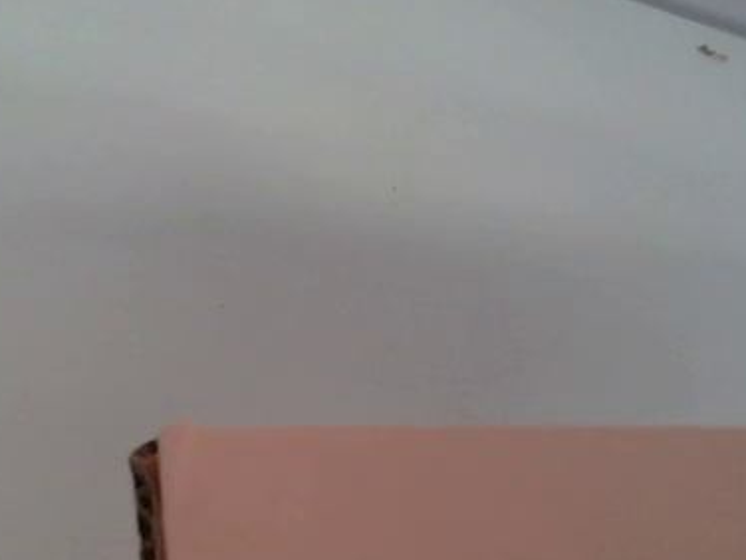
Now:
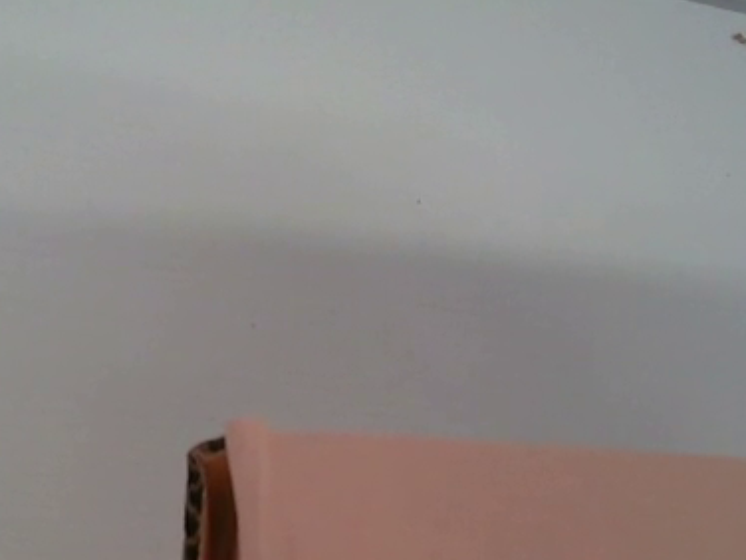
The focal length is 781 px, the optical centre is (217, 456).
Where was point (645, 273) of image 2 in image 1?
[617, 276]
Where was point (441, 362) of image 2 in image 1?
[415, 357]
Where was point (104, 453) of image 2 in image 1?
[60, 441]
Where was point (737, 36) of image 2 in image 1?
[702, 48]
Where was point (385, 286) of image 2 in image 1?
[360, 277]
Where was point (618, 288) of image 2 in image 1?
[590, 290]
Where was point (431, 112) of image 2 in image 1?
[408, 101]
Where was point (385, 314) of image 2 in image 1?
[359, 305]
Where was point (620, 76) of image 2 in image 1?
[592, 78]
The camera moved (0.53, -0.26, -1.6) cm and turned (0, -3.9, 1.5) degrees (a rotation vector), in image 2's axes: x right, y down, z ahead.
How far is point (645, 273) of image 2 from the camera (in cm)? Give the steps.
In image 1: (617, 276)
Lens distortion: small
With the camera's turn undone = (617, 276) rotated by (0, 3.9, -1.5) degrees = (682, 258)
Shift in x = 682 - 645 = 37 px
Pixels from centre = 682 - 217 = 465 px
Depth = (focal length × move right - pixels from centre × move ahead) / shift = (781 × 0.53 - 465 × (-1.6)) / 37 = (413.93 - (-744)) / 37 = 1157.93 / 37 = 31.3 cm
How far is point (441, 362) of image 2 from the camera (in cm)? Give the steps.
In image 1: (415, 357)
Lens distortion: small
With the camera's turn undone = (415, 357) rotated by (0, 3.9, -1.5) degrees = (470, 349)
Shift in x = 470 - 441 = 29 px
Pixels from centre = 470 - 217 = 253 px
Depth = (focal length × move right - pixels from centre × move ahead) / shift = (781 × 0.53 - 253 × (-1.6)) / 29 = (413.93 - (-404.8)) / 29 = 818.73 / 29 = 28.2 cm
